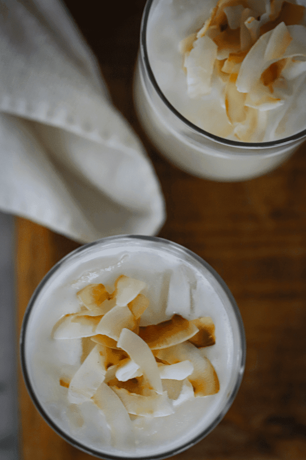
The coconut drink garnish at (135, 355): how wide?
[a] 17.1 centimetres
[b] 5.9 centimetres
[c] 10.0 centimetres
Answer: b
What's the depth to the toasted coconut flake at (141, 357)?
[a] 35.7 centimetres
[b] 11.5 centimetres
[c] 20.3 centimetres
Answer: c
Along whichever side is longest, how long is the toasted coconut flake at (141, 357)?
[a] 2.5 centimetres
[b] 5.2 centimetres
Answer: a
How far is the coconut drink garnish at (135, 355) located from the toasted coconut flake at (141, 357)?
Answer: 0.2 centimetres
